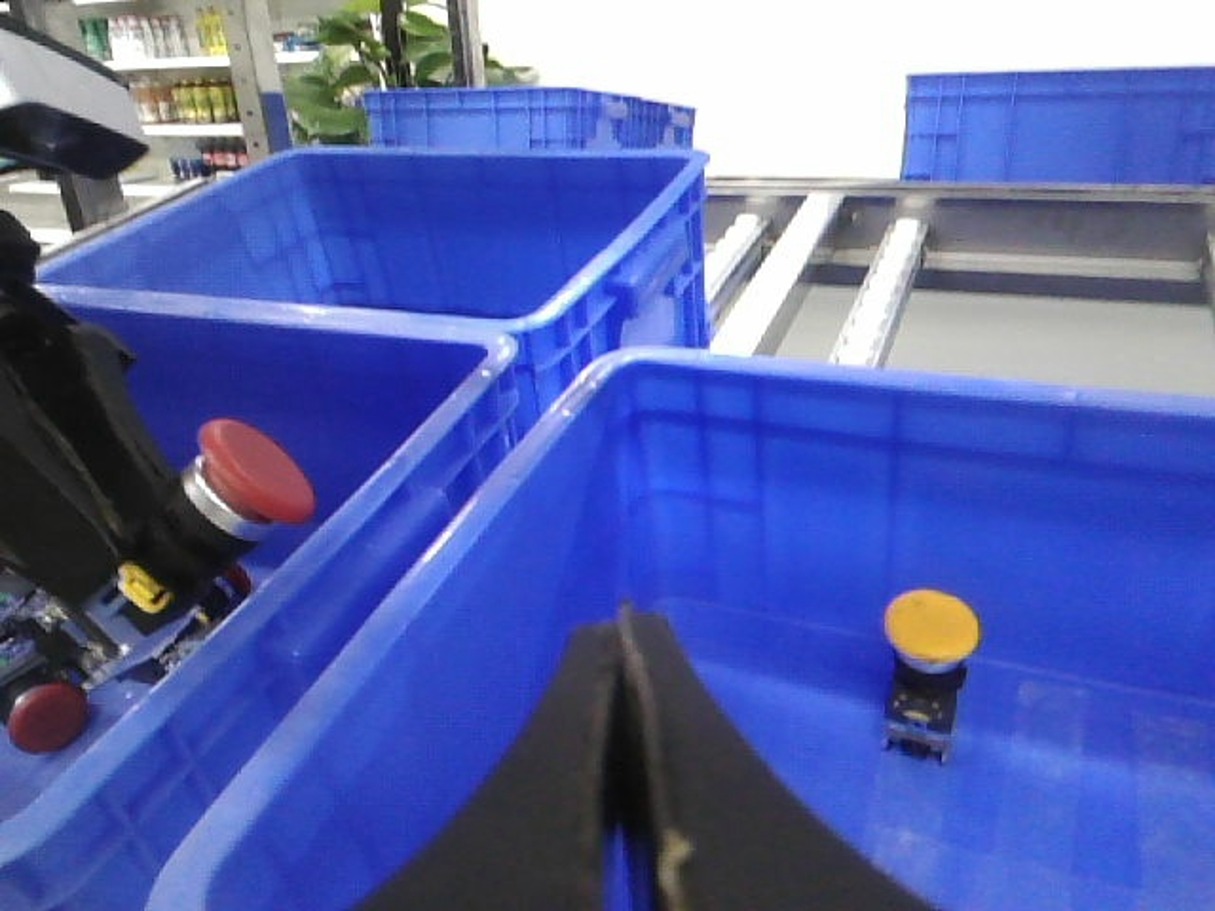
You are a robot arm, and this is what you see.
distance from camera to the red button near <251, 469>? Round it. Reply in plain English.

Looking through the camera, the red button near <251, 469> is about 10 inches away.

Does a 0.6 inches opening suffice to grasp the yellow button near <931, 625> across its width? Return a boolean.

false

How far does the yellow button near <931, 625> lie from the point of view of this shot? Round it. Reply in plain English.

The distance between the lens and the yellow button near <931, 625> is 16 inches.

